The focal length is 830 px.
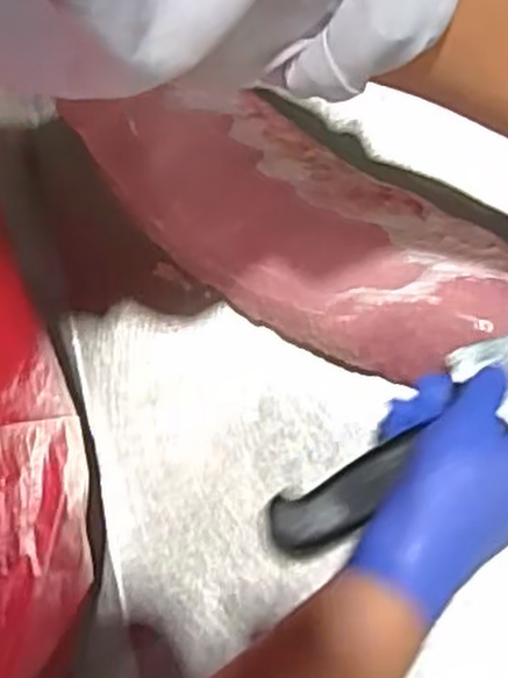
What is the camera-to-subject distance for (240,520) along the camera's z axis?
548 millimetres

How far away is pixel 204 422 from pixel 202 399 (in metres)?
0.014

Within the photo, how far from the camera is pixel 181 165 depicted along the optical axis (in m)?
0.520

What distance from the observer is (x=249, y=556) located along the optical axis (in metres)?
0.543

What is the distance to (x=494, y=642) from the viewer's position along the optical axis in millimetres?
522

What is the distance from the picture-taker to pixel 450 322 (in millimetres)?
490

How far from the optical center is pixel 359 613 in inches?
15.76

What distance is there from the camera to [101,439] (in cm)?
56.5

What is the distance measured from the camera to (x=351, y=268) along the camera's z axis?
1.652 feet

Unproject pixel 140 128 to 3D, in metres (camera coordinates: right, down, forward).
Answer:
(-0.073, -0.135, 0.532)

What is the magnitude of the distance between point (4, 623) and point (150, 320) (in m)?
0.245

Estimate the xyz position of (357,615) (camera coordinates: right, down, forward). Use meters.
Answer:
(0.048, 0.119, 0.400)

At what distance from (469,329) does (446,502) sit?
0.114 m

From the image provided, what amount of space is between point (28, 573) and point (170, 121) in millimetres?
274

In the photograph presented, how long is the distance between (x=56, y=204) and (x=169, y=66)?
41.6 centimetres

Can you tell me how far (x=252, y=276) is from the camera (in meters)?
0.516

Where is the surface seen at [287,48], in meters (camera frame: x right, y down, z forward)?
(0.011, -0.108, 0.299)
